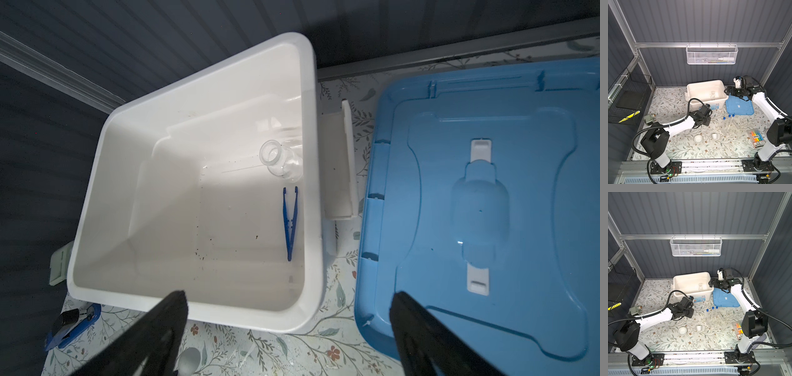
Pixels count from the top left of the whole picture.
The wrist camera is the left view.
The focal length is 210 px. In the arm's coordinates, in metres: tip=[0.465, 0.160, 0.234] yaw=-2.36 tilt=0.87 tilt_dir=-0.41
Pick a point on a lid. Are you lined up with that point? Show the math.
Lid: at (487, 195)
Spot straight below the gripper: (316, 289)
Gap right in the picture ≈ 0.160 m
Gap up in the picture ≈ 0.081 m
Picture right, in the arm's axes = (cos(yaw), sin(yaw)) = (cos(-2.36), sin(-2.36)) = (-0.710, -0.704)
Picture up, in the arm's axes = (-sin(yaw), cos(yaw)) = (0.704, -0.710)
Move = gap right × picture right + gap up × picture up = 0.160 × (-0.710, -0.704) + 0.081 × (0.704, -0.710) = (-0.057, -0.170) m
Goal = tip + move = (0.465, 0.160) + (-0.057, -0.170) = (0.408, -0.010) m
Length of the move = √((-0.057)² + (-0.170)²) = 0.179 m
Lined up (within 0.02 m)? 0.179 ≥ 0.02, so no
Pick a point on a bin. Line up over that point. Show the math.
Bin: at (311, 130)
Spot straight below the gripper: (316, 289)
Gap right in the picture ≈ 0.003 m
Gap up in the picture ≈ 0.107 m
Picture right, in the arm's axes = (cos(yaw), sin(yaw)) = (cos(-2.36), sin(-2.36)) = (-0.710, -0.704)
Picture up, in the arm's axes = (-sin(yaw), cos(yaw)) = (0.704, -0.710)
Move = gap right × picture right + gap up × picture up = 0.003 × (-0.710, -0.704) + 0.107 × (0.704, -0.710) = (0.073, -0.078) m
Goal = tip + move = (0.465, 0.160) + (0.073, -0.078) = (0.538, 0.082) m
Length of the move = √(0.073² + (-0.078)²) = 0.107 m
Lined up before moving (within 0.02 m)? 0.107 ≥ 0.02, so no
